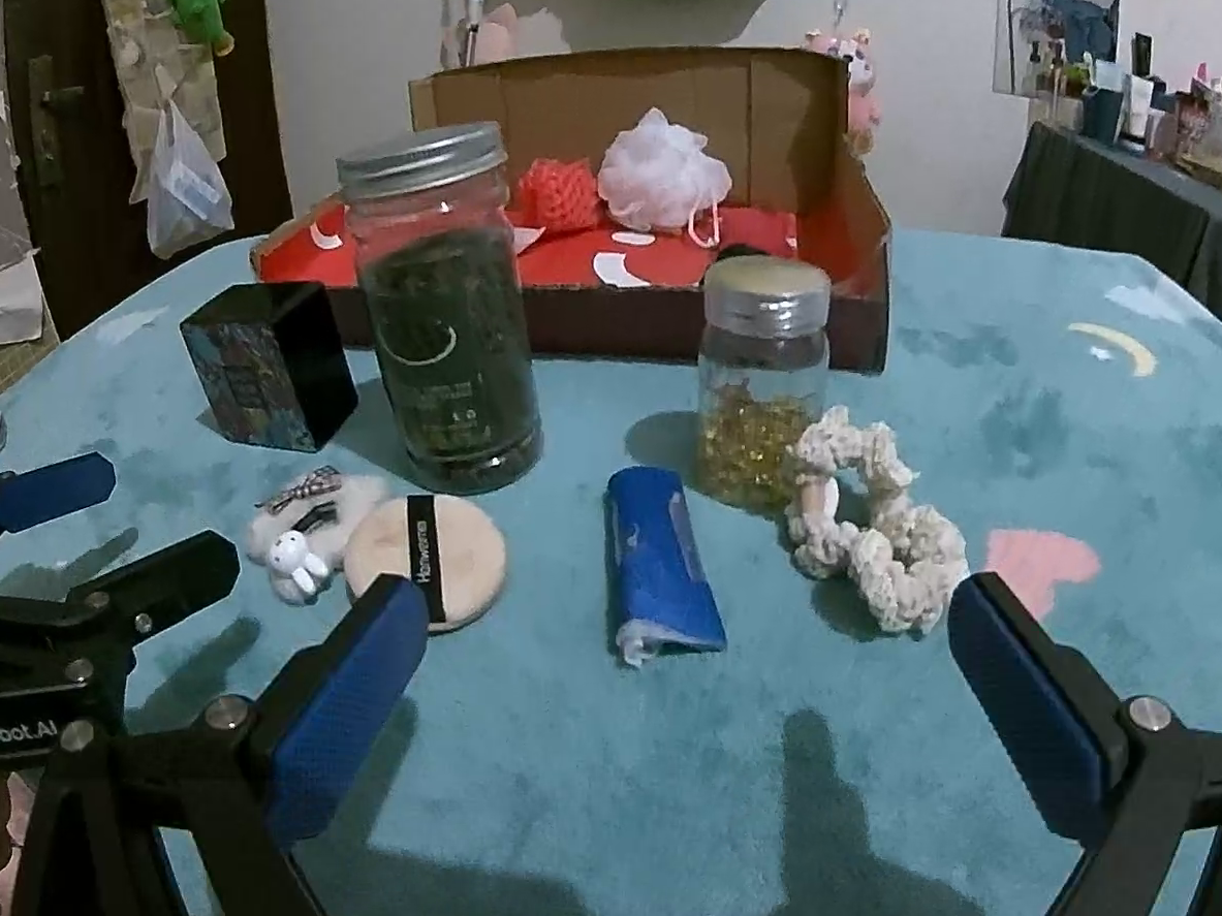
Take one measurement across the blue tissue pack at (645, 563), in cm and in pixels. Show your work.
Physical size ≈ 2.8 cm
Edge pixels: (607, 571), (698, 554)
Size in pixels = √((698 - 607)² + (571 - 554)²) = 93 px
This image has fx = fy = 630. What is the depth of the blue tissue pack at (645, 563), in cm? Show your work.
Depth = focal length · physical size / size in pixels = 630 · 2.8 / 93 = 19.0 cm
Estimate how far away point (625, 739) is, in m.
0.14
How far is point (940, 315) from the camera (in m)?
0.35
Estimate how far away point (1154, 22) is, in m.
0.91
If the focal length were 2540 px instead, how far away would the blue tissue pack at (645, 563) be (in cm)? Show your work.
Depth = focal length · physical size / size in pixels = 2540 · 2.8 / 93 = 76.5 cm
